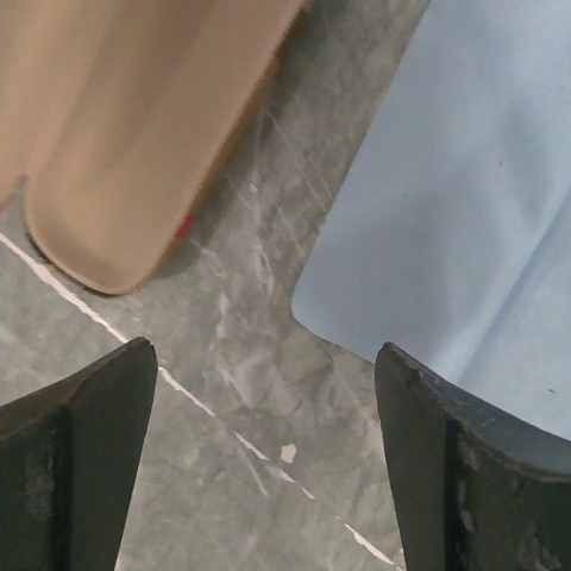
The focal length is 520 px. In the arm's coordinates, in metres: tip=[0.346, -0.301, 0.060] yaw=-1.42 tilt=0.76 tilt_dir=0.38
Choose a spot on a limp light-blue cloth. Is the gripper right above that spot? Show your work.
Limp light-blue cloth: pixel (553, 243)
Spot straight below the gripper: (294, 316)
Gap right in the image ≈ 0.087 m
Gap up in the image ≈ 0.030 m
Image right, in the arm's axes = (cos(yaw), sin(yaw)) = (cos(-1.42), sin(-1.42)) = (0.150, -0.989)
Image up, in the arm's axes = (-sin(yaw), cos(yaw)) = (0.989, 0.150)
Move = gap right × image right + gap up × image up = 0.087 × (0.150, -0.989) + 0.030 × (0.989, 0.150) = (0.043, -0.082) m
New position = tip + move = (0.346, -0.301) + (0.043, -0.082) = (0.389, -0.383) m
Length of the move = √(0.043² + (-0.082)²) = 0.093 m
Lined up (within 0.02 m)? 0.093 ≥ 0.02, so no
